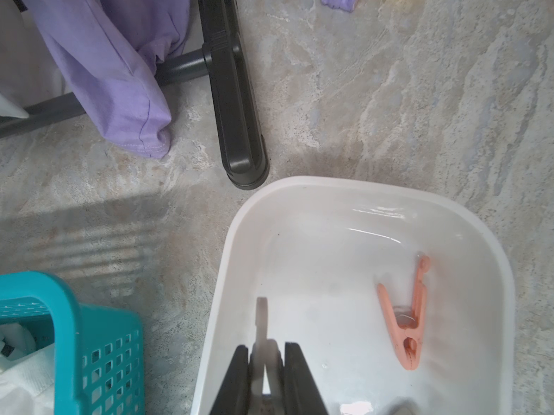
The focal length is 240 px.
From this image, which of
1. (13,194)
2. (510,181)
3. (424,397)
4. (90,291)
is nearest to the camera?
(424,397)

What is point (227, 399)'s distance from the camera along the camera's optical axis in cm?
6.0

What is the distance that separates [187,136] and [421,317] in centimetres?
25.8

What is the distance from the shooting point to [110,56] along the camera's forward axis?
0.16m

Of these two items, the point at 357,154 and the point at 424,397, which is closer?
the point at 424,397

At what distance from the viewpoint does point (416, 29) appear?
242mm

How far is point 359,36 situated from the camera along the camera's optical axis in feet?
0.81

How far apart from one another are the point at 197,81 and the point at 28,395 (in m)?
0.28

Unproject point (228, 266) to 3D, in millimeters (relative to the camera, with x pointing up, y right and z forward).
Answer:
(-37, -33, 154)

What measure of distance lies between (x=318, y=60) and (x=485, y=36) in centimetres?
14.9

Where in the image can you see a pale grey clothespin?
(261,310)

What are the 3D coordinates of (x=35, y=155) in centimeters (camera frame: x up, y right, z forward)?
(5.7, -28.7, 26.9)

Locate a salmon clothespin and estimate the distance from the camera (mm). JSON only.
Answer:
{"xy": [420, 307], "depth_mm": 176}

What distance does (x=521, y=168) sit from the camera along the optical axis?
0.676 feet

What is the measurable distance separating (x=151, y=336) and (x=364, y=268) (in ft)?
0.67

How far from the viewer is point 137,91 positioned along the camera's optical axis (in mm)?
196

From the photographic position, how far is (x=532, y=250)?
193 mm

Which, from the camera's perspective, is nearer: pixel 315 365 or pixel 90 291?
pixel 315 365

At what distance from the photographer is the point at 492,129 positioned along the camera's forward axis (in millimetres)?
215
